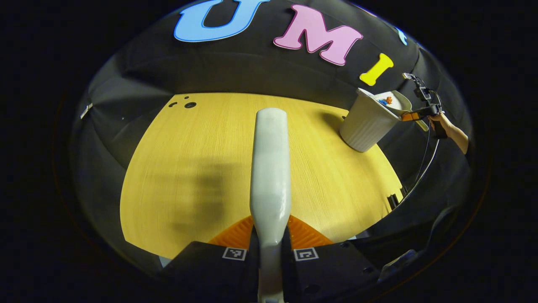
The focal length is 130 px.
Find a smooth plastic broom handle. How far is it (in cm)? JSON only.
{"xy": [270, 168], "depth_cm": 11.4}
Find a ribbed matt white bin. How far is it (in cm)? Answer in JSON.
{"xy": [365, 125], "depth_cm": 40.1}
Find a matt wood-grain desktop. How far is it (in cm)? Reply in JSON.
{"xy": [201, 168], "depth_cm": 30.2}
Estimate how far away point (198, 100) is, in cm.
49.1
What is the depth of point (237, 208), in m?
0.260
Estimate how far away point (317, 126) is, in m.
0.526
